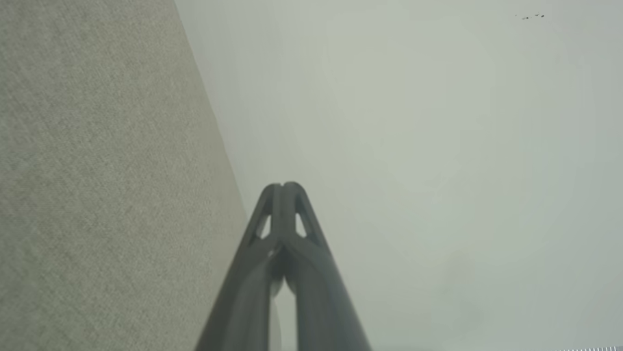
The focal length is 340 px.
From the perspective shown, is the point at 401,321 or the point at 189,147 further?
the point at 401,321

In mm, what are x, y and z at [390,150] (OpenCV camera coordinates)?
(168, -56, 717)

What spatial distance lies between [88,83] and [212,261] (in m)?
0.208

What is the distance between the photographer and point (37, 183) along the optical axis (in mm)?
156

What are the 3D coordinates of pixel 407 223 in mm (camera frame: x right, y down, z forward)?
(236, 114, 841)

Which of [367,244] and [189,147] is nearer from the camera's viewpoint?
[189,147]

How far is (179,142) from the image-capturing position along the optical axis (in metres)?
0.299

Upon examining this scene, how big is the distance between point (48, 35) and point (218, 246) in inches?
9.72

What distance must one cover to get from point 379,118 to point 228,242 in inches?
16.28

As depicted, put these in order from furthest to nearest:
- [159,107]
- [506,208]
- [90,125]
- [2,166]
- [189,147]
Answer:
[506,208] → [189,147] → [159,107] → [90,125] → [2,166]

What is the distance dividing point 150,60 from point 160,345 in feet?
0.726

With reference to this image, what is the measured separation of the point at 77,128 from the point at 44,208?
0.049 meters

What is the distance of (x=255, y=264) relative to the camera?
0.243 ft

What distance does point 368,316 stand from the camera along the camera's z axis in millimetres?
1066

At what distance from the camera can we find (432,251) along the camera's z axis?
2.961 ft

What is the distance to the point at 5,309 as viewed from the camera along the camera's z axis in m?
0.137

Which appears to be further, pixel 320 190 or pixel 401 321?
pixel 401 321

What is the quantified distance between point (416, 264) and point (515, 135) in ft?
1.361

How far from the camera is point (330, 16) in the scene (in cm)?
55.7

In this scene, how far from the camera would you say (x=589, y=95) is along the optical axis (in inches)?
26.26

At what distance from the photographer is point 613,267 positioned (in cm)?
84.7

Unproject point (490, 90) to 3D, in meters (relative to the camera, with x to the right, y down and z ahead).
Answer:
(0.346, -0.166, 0.652)

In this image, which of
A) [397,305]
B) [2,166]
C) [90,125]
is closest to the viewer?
[2,166]
